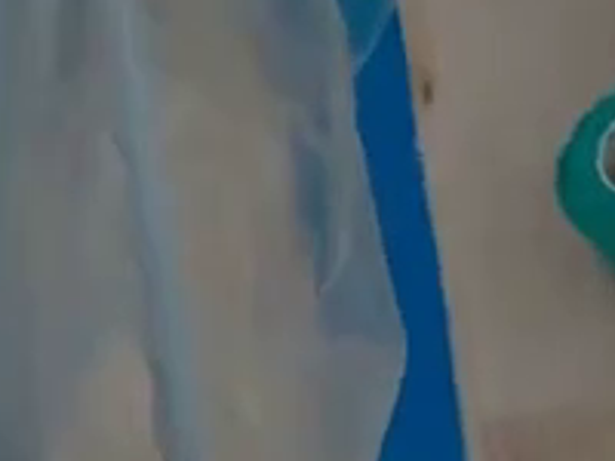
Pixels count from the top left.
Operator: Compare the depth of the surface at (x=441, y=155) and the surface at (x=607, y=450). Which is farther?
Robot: surface at (x=441, y=155)
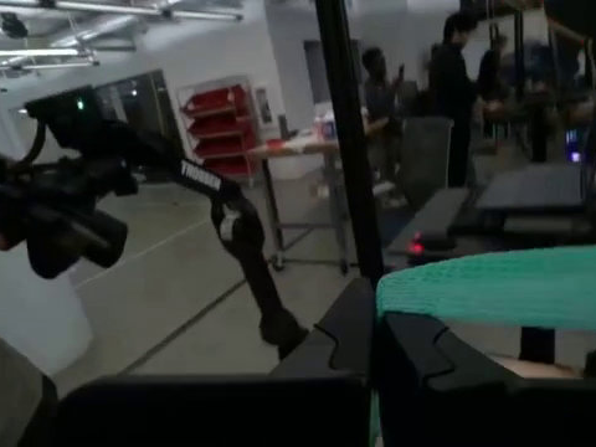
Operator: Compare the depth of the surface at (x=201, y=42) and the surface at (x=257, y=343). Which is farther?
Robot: surface at (x=201, y=42)
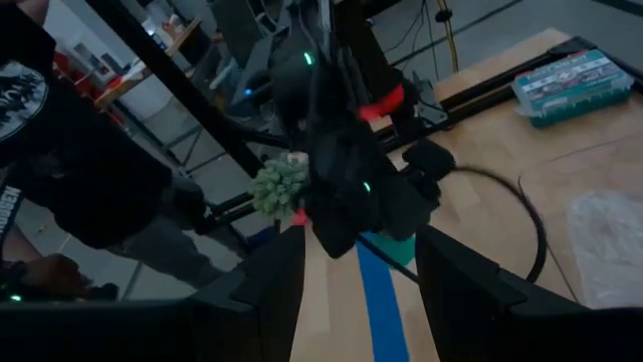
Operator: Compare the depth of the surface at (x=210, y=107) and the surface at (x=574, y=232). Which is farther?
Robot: surface at (x=210, y=107)
